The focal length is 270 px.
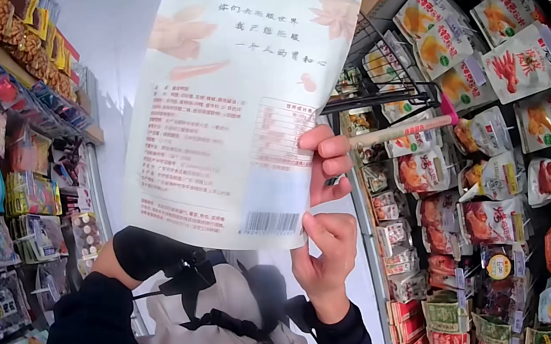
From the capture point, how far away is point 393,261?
130.3cm

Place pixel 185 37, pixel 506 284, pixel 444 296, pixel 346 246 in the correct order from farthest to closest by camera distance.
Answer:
pixel 444 296 → pixel 506 284 → pixel 346 246 → pixel 185 37

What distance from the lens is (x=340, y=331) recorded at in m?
0.30

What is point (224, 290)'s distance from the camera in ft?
1.42

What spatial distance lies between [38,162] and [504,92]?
155.8 centimetres

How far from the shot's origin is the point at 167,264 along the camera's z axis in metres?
0.27

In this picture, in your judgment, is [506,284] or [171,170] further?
[506,284]

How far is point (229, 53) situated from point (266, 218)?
130 mm

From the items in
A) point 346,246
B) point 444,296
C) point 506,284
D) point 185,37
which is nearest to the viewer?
point 185,37

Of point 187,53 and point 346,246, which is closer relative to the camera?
point 187,53

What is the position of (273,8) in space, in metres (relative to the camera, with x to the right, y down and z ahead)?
(-0.002, -0.135, 0.193)

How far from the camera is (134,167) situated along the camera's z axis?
0.20m

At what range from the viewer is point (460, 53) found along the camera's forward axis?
0.68 meters

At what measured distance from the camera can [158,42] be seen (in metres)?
0.19

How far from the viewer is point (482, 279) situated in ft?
2.84

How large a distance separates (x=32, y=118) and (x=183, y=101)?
0.86 meters

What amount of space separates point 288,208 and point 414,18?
1008mm

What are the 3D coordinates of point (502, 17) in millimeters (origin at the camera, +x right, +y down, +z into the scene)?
(729, -531, 527)

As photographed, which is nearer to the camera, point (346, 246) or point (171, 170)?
point (171, 170)

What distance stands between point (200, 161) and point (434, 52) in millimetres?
960

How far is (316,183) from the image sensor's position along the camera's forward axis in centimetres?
24.2

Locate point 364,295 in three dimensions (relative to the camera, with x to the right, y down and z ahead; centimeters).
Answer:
(56.4, 77.0, 149.7)

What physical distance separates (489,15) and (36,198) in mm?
1690
